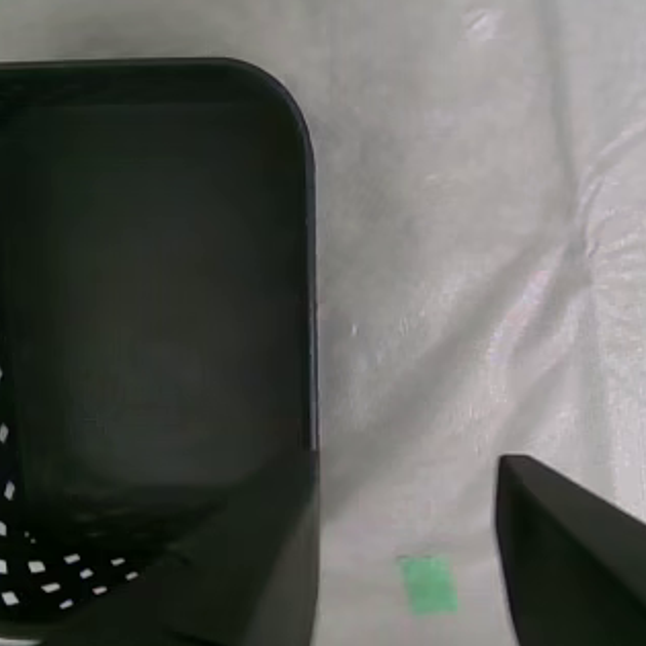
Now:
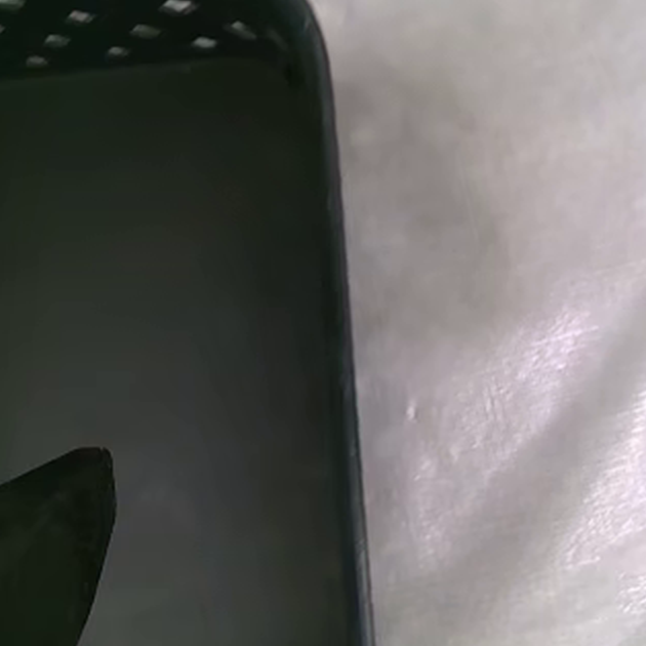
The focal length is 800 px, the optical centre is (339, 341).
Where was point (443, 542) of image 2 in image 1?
[369, 411]
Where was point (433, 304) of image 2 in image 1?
[372, 266]
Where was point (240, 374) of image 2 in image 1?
[251, 300]
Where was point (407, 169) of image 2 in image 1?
[361, 181]
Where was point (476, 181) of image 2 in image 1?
[403, 192]
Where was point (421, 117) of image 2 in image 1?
[371, 150]
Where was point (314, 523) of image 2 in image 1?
[291, 395]
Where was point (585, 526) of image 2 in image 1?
[455, 406]
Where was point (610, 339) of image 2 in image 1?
[478, 294]
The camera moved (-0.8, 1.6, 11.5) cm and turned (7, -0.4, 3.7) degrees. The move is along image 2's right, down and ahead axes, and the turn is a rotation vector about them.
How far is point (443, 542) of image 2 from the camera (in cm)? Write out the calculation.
In image 1: (369, 411)
Lens distortion: small
Corrected for the turn = (369, 411) rotated by (-7, 0.4, -3.7) degrees = (383, 509)
Shift in x = 383 - 443 = -60 px
Pixels from centre = 383 - 339 = 44 px
Depth = (focal length × move right - pixels from centre × move ahead) / shift = (800 × (-0.8) - 44 × 11.5) / (-60) = (-640 - 506) / (-60) = -1146 / (-60) = 19.1 cm
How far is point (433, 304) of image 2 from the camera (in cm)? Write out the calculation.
In image 1: (372, 266)
Lens distortion: small
Corrected for the turn = (372, 266) rotated by (-7, 0.4, -3.7) degrees = (376, 362)
Shift in y = 362 - 304 = 58 px
Pixels from centre = 362 - 341 = 21 px
Depth = (focal length × move down - pixels from centre × move ahead) / shift = (800 × 1.6 - 21 × 11.5) / 58 = (1280 - 241.5) / 58 = 1038.5 / 58 = 17.9 cm
